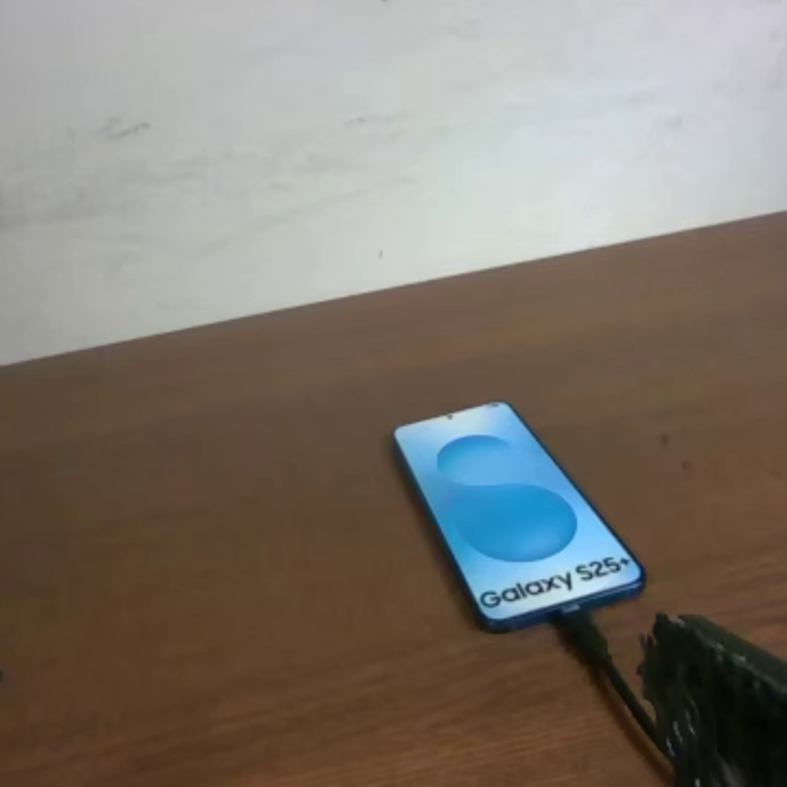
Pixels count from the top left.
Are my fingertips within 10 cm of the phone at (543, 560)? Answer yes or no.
no

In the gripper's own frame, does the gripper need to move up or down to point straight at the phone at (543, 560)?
down

